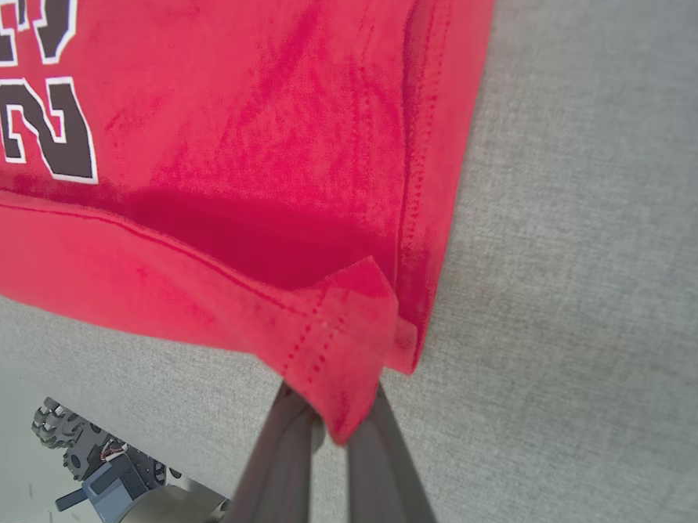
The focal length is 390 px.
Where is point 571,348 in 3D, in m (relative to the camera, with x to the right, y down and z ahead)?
(0.070, 0.027, 0.123)

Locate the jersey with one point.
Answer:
[99,261]

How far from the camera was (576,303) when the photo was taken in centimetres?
12.1

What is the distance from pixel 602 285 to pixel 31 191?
229mm

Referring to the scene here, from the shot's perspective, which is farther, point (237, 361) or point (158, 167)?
point (237, 361)

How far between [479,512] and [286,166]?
14.3 centimetres

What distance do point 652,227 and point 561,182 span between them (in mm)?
28

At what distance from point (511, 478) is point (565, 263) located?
0.08 m

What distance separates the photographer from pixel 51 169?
0.16 metres

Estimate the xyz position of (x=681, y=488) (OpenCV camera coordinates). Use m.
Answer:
(0.104, 0.071, 0.116)

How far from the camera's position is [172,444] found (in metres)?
0.19

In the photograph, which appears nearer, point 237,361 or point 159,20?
point 159,20

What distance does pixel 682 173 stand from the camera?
111 millimetres

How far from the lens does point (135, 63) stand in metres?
0.14

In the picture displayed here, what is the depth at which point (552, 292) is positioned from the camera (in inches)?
4.85

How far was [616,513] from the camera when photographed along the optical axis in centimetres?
12.3

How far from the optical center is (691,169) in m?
0.11

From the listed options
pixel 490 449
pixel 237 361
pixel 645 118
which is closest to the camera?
pixel 645 118
